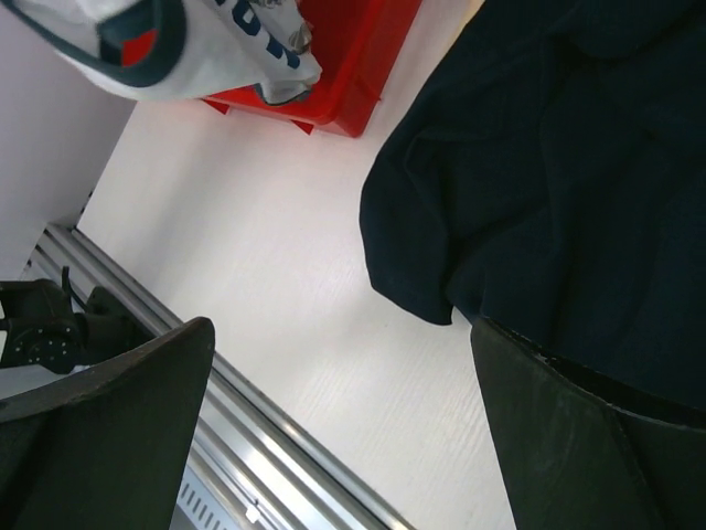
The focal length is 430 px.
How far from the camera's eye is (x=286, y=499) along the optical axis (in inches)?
15.91

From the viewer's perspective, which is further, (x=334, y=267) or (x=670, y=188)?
(x=334, y=267)

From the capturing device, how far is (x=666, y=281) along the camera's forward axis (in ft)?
0.688

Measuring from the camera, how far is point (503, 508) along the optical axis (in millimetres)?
319

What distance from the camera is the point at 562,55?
25.5 centimetres

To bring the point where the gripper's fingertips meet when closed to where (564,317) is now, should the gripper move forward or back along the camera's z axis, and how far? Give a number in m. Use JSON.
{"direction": "forward", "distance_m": 0.110}

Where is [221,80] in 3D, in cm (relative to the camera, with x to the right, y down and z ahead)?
(-7.8, -11.2, 25.5)

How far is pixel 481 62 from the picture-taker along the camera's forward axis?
304mm

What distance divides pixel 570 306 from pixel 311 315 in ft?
0.814

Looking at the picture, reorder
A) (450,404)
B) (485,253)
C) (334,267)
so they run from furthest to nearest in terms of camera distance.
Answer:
(334,267) > (450,404) > (485,253)

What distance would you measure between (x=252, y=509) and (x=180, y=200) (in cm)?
37.8

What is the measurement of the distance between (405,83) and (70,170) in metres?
0.579

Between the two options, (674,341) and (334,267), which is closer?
(674,341)

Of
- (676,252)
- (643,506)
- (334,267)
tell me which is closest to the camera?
(643,506)

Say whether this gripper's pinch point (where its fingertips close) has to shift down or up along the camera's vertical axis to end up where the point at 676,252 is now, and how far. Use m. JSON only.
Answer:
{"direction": "up", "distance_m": 0.028}

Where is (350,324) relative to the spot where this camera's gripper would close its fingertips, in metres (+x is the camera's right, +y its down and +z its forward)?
(0.001, 0.032, 0.262)

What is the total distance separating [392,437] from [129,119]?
611 millimetres

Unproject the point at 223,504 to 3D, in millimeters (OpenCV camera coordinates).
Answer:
(-131, 239, 434)

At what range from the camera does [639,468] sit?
6.5 centimetres

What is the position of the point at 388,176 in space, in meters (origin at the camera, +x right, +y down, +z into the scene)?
(0.029, -0.075, 0.351)

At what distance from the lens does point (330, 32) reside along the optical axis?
19.15 inches

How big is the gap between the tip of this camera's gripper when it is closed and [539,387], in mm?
69

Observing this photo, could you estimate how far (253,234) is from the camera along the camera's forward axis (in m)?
0.492

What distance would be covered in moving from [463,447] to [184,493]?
0.311m

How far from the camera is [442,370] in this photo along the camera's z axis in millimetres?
360

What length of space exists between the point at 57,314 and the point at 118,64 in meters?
0.323

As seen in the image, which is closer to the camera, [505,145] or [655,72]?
[655,72]
